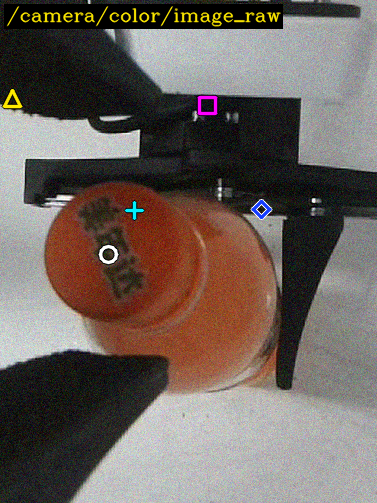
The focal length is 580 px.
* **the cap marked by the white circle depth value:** 0.11 m
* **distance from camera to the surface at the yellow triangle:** 0.11 m
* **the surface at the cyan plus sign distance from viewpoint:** 0.11 m
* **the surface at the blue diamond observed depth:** 0.25 m
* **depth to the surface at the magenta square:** 0.21 m
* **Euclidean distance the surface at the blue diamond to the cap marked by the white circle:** 0.14 m
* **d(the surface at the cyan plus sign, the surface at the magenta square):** 0.11 m
